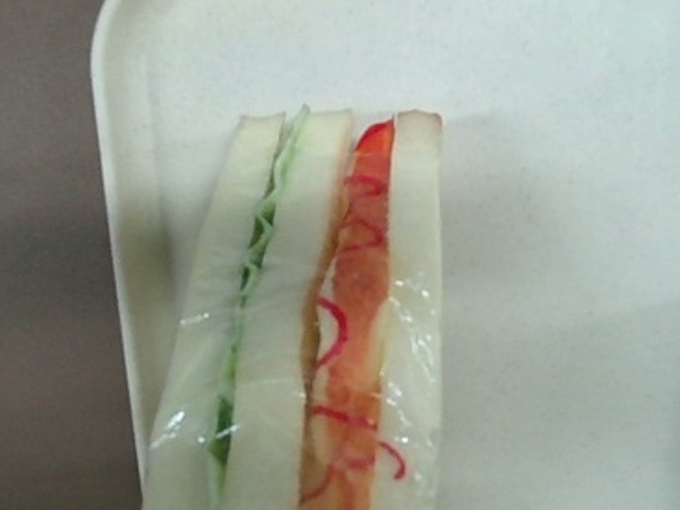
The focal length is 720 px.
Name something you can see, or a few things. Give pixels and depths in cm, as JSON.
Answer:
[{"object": "sandwich", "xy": [296, 407], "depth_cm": 11.2}]

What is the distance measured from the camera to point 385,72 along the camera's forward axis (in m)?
0.191

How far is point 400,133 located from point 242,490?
81 mm

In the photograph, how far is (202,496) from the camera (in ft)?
0.356

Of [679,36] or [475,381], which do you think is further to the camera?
[475,381]

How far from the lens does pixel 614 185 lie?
0.189 m

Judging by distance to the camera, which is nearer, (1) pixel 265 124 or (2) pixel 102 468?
(1) pixel 265 124

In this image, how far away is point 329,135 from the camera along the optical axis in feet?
0.503

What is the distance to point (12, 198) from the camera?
212 mm

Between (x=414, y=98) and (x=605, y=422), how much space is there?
106 millimetres

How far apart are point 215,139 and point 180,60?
0.023 metres

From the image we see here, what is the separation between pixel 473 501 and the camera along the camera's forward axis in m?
0.208

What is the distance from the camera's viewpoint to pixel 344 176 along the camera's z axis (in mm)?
144

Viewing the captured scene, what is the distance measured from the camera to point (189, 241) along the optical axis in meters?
0.206

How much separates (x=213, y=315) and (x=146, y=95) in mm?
95

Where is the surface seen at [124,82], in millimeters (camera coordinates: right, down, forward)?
(-57, -46, 198)

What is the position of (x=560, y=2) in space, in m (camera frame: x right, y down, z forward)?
(0.057, -0.064, 0.183)

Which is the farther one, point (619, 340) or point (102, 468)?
point (102, 468)
